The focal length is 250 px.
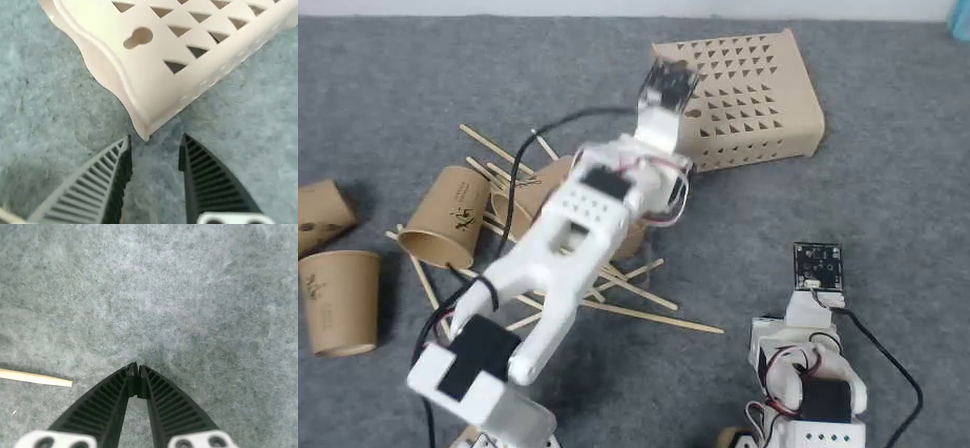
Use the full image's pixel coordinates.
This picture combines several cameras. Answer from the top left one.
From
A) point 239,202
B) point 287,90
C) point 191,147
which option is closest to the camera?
point 239,202

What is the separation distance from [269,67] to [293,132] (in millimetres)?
48

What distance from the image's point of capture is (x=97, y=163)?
4.34 inches

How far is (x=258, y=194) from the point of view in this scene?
164 millimetres

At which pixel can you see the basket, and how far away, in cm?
(165, 40), 13.5 cm

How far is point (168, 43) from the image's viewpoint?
0.134 metres

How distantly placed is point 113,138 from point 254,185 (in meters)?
0.098

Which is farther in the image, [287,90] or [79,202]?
[287,90]

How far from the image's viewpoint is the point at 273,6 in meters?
0.147

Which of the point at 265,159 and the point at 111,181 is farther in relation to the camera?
the point at 265,159

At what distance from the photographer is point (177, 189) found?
6.45 inches

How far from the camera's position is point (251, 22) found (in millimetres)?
142

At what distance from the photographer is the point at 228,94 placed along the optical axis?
17.6cm

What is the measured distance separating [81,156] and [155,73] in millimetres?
81

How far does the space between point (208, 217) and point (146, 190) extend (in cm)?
9.1

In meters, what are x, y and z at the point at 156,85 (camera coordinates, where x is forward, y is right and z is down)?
(0.126, 0.004, -0.013)

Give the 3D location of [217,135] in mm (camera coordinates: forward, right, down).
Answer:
(171, 46, 16)

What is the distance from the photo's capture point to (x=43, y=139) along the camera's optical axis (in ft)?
0.568
